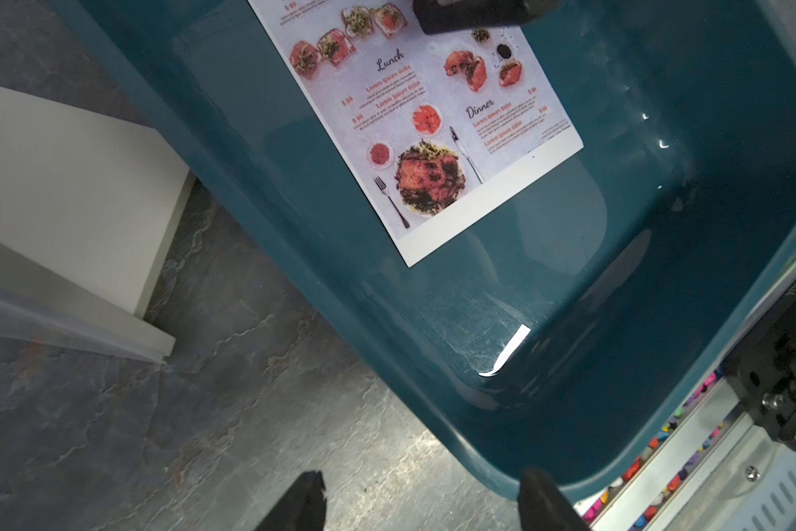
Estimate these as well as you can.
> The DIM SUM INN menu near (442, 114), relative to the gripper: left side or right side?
Right.
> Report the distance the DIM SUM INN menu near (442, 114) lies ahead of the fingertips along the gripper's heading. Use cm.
It's 16.4 centimeters.
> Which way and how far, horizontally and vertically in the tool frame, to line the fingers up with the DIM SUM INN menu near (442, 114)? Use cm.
The gripper should go 1.7 centimeters right and 8.6 centimeters up.
